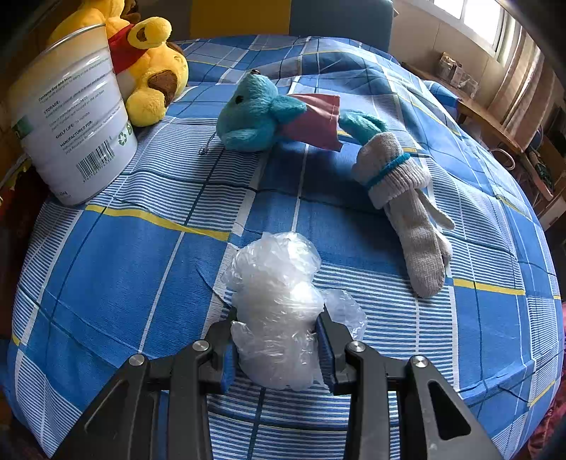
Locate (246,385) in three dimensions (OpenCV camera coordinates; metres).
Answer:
(-0.017, 0.073, 0.099)

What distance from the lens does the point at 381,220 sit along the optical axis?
0.521 feet

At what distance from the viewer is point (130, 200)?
0.508 ft

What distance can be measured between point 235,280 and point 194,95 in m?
0.308

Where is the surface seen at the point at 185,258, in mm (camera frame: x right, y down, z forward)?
(-61, 7, 134)

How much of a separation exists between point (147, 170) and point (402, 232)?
8.94 inches

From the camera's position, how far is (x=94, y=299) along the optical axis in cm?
11.2

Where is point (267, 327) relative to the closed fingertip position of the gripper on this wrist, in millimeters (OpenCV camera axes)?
(-5, -2, -41)

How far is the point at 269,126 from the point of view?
0.150 meters

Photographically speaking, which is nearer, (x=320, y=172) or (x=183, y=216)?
(x=183, y=216)

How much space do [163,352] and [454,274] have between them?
22.4 cm

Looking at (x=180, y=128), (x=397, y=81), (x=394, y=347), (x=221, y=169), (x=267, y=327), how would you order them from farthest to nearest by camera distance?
(x=397, y=81) → (x=180, y=128) → (x=221, y=169) → (x=394, y=347) → (x=267, y=327)

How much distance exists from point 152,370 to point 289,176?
0.166m

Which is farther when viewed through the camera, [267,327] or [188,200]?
[188,200]

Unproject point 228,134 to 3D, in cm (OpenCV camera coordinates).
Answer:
(-3.9, -9.0, 15.3)

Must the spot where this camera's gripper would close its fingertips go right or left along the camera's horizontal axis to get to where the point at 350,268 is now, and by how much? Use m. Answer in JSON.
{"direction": "right", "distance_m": 0.047}

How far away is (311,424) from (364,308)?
0.077 metres

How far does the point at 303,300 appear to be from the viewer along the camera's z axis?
0.093 m

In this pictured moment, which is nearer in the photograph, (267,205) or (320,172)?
(267,205)

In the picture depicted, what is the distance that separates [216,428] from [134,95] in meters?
0.310

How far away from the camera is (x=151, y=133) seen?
20.0cm

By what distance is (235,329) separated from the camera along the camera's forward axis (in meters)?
0.089

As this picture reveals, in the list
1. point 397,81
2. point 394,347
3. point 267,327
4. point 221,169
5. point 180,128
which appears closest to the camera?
point 267,327

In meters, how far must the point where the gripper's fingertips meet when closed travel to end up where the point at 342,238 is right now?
0.065

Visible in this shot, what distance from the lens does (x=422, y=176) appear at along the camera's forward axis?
132 millimetres

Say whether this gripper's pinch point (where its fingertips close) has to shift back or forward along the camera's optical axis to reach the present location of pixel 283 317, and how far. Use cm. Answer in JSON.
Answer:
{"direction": "back", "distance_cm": 4.0}

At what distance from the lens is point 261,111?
14.3 centimetres
